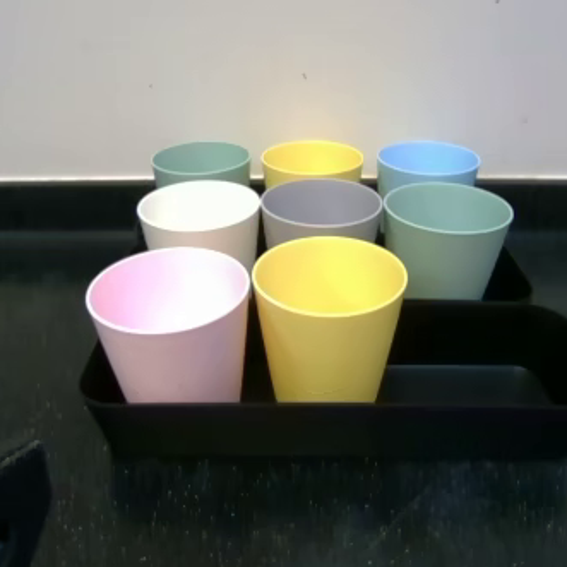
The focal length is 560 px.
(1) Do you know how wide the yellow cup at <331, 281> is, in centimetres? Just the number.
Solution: 6.1
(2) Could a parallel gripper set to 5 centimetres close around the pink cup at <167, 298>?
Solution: nope
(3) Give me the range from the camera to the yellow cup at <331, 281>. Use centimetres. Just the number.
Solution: 29.5
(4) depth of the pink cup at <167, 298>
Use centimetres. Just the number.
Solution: 28.6
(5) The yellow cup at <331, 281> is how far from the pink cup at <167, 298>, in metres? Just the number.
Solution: 0.086
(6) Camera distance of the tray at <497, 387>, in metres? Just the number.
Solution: 0.326
